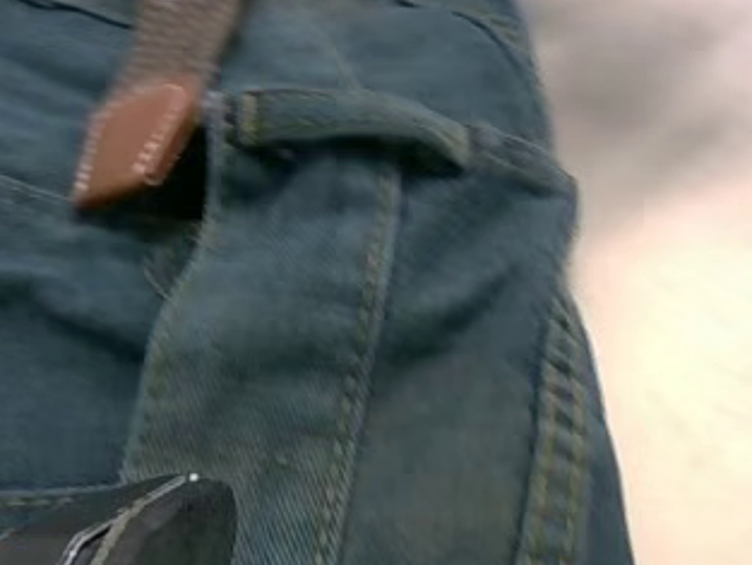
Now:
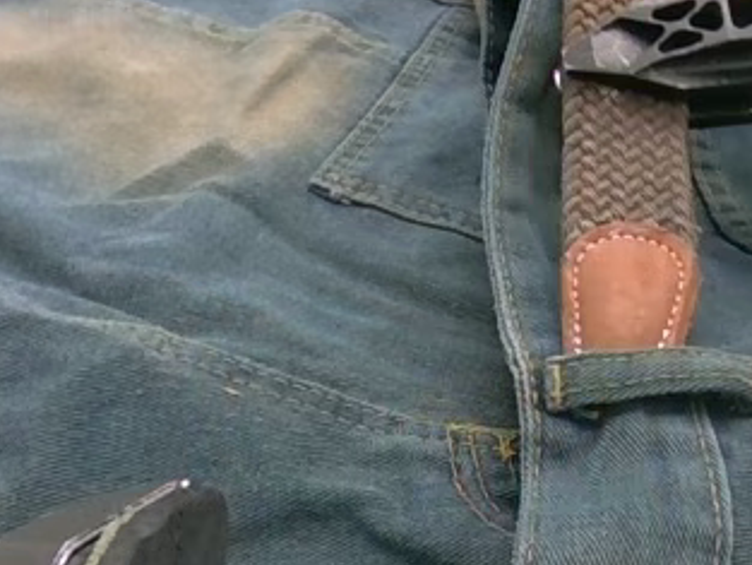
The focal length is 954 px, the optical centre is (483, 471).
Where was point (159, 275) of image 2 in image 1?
out of view
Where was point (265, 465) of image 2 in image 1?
out of view
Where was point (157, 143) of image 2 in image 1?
out of view
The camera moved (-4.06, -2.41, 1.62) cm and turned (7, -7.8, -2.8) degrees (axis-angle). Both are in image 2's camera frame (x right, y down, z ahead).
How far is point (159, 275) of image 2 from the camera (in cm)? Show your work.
In image 1: out of view, so can't triangulate
Depth ≈ 24.9 cm
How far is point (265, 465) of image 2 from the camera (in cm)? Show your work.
In image 1: out of view, so can't triangulate
Depth ≈ 21.0 cm
